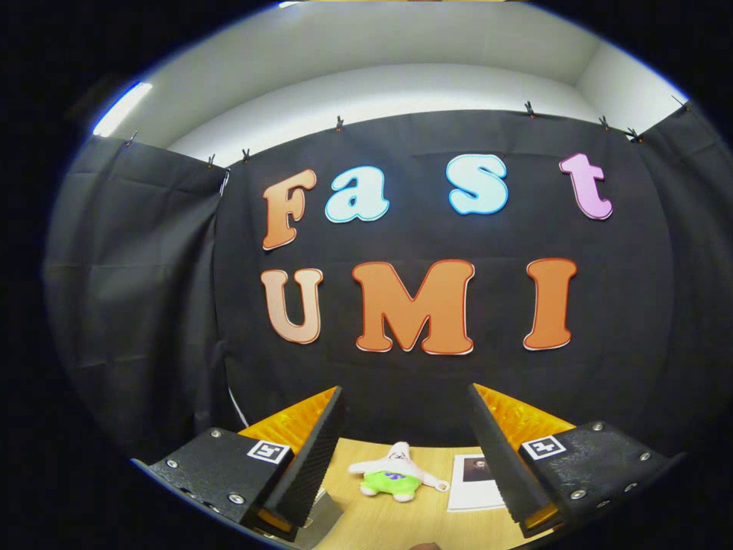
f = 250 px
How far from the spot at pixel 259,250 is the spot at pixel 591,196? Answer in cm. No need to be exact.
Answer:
132 cm
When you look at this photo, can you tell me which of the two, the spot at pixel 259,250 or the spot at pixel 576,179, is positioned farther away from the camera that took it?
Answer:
the spot at pixel 259,250
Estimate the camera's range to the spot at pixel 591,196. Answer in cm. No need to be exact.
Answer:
55 cm
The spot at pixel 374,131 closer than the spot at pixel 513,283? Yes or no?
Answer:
no
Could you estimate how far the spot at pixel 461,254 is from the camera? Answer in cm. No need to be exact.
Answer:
71 cm
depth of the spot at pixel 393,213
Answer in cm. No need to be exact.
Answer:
81 cm
